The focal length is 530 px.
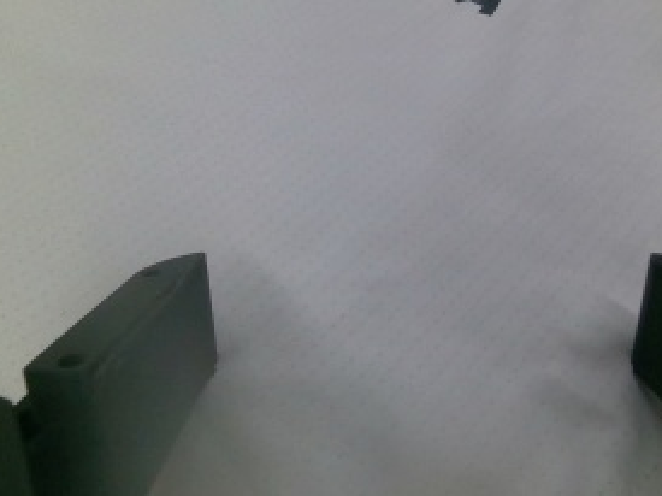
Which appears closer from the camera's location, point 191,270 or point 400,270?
point 191,270

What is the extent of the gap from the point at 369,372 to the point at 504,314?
0.107 ft

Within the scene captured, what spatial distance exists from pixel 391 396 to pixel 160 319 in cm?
5.2

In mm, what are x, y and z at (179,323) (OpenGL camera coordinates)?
(-23, -11, -81)

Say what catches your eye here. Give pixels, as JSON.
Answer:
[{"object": "mesh fabric", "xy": [374, 203]}]

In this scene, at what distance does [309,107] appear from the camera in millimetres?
146

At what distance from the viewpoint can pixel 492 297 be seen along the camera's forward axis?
4.57 inches

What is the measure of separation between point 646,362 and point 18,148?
157mm

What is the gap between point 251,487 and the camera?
102mm

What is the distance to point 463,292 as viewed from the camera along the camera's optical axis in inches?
4.63

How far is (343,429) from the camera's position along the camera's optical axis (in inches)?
4.16

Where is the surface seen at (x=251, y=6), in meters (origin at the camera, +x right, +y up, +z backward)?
(-0.025, 0.076, -0.167)

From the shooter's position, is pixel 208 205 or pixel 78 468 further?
pixel 208 205

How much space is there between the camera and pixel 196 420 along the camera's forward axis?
0.312 feet

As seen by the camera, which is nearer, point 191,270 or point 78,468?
point 78,468

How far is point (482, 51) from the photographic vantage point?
15.3 cm

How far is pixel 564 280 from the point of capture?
0.116 metres

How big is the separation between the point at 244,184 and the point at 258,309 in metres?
0.036
